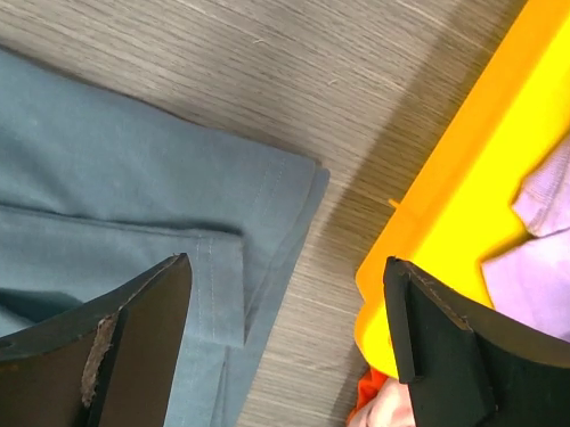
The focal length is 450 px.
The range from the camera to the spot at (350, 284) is 9.6 inches.
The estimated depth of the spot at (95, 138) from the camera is 7.9 inches.
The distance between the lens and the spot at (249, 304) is 9.4 inches.
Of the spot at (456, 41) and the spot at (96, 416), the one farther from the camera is the spot at (456, 41).
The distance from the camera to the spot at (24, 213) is 8.2 inches.
